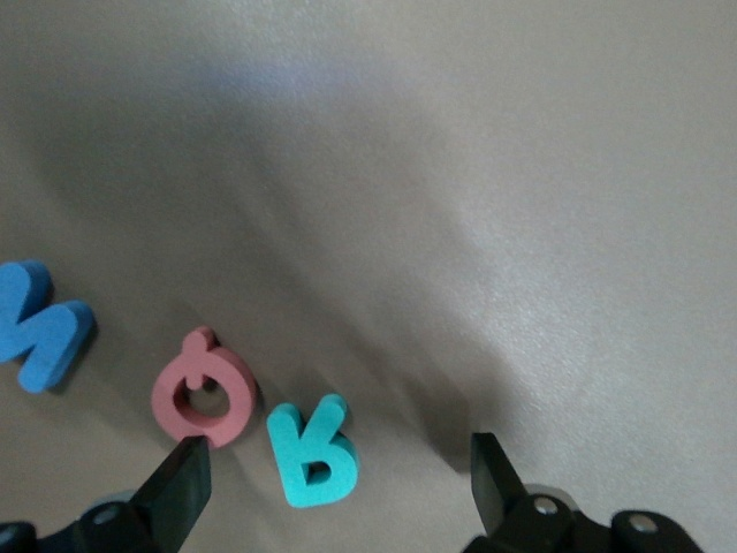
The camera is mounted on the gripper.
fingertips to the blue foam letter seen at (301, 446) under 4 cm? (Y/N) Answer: Y.
